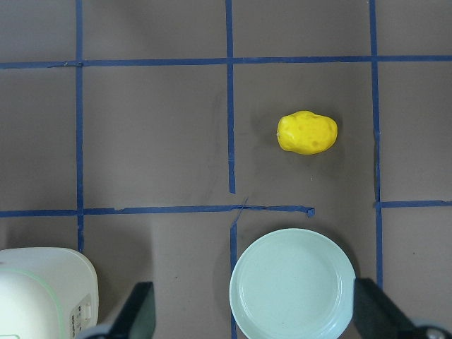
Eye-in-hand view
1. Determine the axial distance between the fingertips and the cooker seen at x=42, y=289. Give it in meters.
0.201 m.
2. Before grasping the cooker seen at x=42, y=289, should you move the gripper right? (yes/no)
No.
